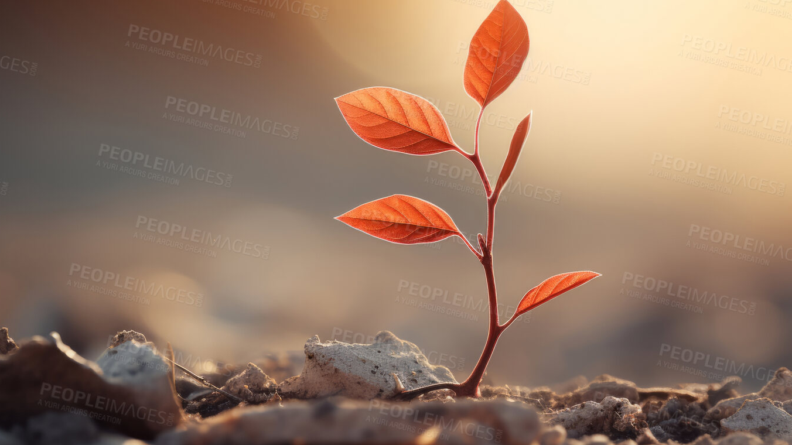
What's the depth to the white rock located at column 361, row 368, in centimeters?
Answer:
16.6 cm.
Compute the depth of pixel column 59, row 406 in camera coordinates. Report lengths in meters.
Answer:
0.118 m.
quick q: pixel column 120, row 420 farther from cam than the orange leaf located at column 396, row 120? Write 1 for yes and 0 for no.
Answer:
0
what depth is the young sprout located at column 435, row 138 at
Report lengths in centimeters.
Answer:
15.5 cm.
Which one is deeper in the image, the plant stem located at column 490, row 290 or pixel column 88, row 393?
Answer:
The plant stem located at column 490, row 290.
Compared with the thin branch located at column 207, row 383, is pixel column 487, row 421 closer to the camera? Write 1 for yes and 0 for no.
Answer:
1
